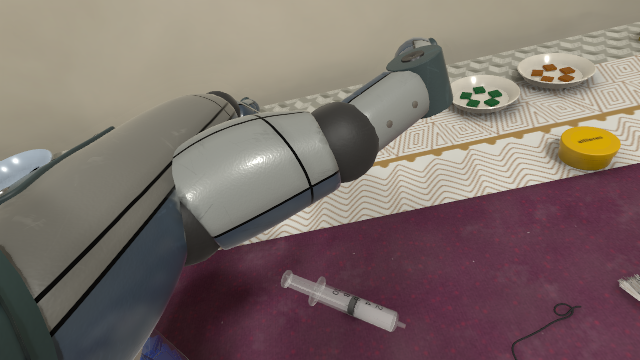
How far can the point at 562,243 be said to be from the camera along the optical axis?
1.035ft

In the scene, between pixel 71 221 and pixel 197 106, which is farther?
pixel 197 106

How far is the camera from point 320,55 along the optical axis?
659 millimetres

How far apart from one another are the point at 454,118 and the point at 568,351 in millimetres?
325

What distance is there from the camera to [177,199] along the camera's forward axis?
0.076 m

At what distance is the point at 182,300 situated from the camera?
34.7cm

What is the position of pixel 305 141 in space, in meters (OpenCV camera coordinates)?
(-0.004, -0.009, 0.083)

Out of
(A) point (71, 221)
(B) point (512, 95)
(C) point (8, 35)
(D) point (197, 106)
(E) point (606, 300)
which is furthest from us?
(C) point (8, 35)

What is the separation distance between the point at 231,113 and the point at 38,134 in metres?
0.806

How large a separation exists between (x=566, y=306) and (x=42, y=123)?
0.888 m

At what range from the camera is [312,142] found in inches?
3.29

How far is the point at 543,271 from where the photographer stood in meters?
0.299

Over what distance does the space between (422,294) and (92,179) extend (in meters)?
0.293

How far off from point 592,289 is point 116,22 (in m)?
0.740

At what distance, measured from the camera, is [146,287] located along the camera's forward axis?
2.43 inches

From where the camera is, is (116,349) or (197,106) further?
(197,106)

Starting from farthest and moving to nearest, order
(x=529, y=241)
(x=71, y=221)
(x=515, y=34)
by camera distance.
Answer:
(x=515, y=34) → (x=529, y=241) → (x=71, y=221)

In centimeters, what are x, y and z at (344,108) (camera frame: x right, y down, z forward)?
(0.6, -1.9, 8.9)

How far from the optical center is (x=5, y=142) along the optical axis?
2.321 ft

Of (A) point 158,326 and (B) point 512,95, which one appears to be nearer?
(A) point 158,326

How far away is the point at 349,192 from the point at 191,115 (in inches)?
13.15

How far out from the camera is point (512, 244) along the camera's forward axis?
12.77 inches

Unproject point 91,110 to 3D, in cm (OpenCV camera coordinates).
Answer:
(-45.5, -13.8, 68.2)
